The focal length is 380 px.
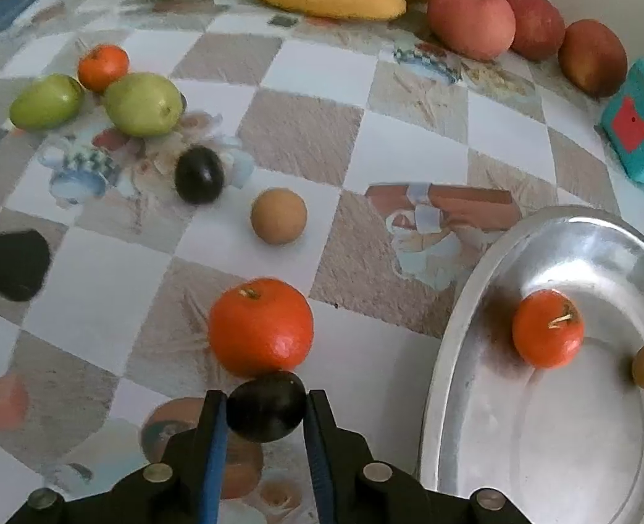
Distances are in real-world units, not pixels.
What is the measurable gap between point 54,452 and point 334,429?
0.13 meters

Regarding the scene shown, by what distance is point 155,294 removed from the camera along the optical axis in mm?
162

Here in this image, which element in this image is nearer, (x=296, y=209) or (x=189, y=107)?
(x=296, y=209)

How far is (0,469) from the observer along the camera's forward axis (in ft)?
0.37

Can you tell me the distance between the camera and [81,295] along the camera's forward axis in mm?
158

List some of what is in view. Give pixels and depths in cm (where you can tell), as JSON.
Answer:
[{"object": "round brown fruit", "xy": [279, 217], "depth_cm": 16.4}, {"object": "orange", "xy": [262, 328], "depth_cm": 12.7}, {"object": "silver plate", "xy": [572, 498]}]

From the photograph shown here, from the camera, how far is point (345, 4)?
0.25 metres

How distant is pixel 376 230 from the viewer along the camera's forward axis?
0.611 ft

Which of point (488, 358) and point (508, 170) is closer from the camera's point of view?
point (488, 358)

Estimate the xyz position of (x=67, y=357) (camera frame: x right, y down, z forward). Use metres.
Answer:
(-0.118, 0.043, 0.144)

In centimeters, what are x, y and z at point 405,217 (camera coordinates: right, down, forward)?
(4.3, -2.3, 19.0)

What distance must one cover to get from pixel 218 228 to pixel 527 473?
0.19 m

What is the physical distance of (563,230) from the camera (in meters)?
0.17

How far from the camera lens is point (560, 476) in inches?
5.57

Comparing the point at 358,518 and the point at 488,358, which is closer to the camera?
the point at 358,518

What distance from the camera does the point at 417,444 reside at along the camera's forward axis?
0.477 feet

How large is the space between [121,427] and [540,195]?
262 millimetres

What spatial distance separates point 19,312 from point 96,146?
0.370 ft
